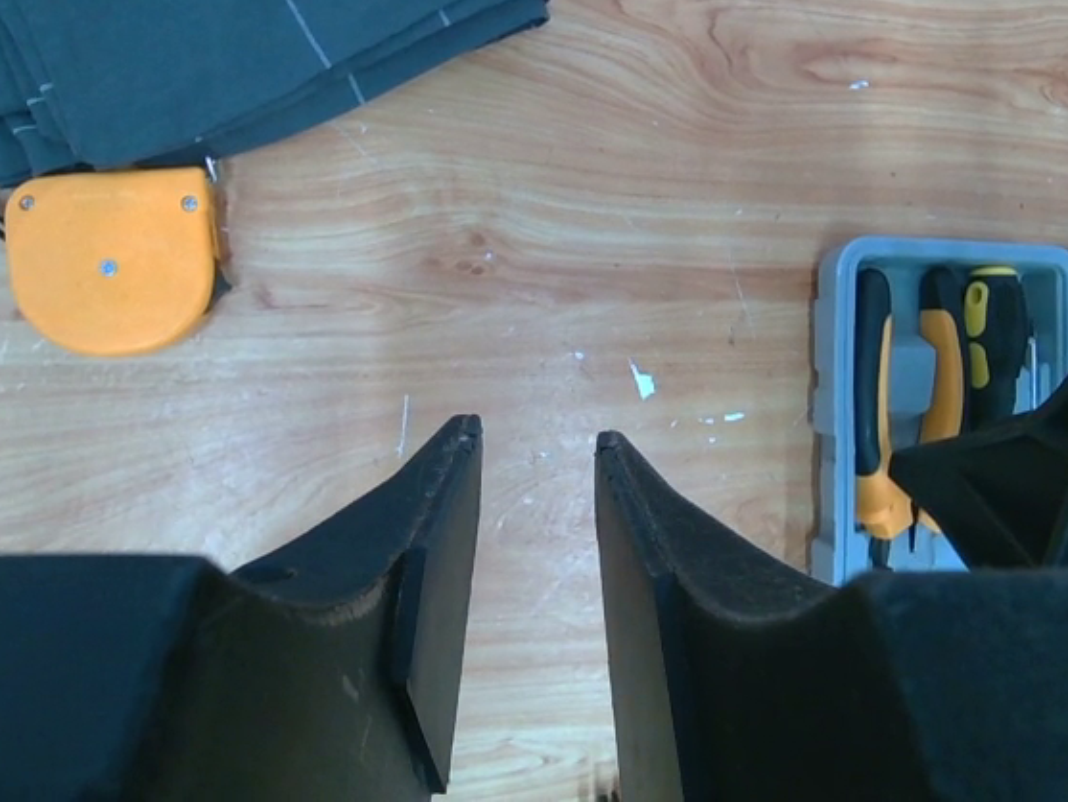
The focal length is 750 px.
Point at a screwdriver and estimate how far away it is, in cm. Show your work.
Pixel: (998, 317)
Edge pixels: (968, 347), (1031, 345)
Apparent size = sqrt((1031 - 968)^2 + (347 - 345)^2) = 63 px
Physical size: about 2.5 cm
Depth = focal length * physical size / apparent size = 750 * 2.5 / 63 = 29.8 cm
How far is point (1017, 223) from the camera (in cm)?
33.8
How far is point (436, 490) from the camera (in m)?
0.104
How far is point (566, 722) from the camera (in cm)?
28.8
